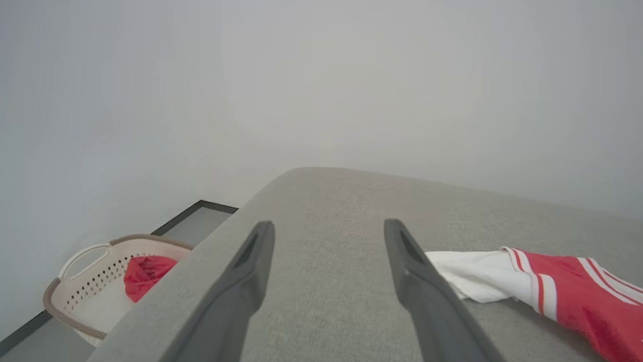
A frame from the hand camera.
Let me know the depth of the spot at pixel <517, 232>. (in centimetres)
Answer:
about 33.4 centimetres
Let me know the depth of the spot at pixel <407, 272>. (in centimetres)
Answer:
about 7.7 centimetres
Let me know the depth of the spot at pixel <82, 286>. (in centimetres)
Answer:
about 57.9 centimetres
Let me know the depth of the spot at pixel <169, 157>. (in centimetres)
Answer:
about 90.6 centimetres
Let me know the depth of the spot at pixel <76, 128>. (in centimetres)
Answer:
about 62.7 centimetres
